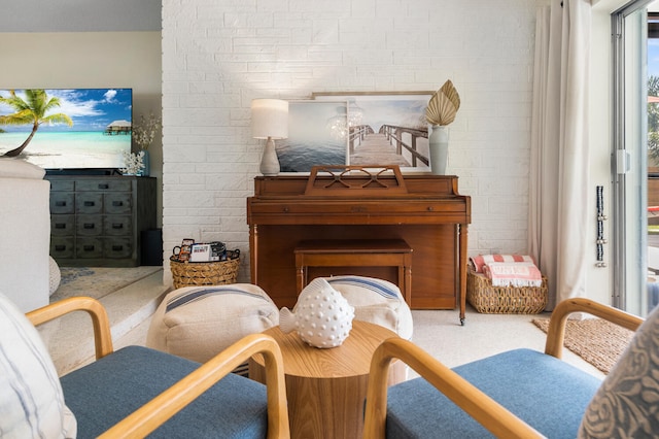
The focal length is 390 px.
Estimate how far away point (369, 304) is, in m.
1.762
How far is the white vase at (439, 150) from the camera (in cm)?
281.1
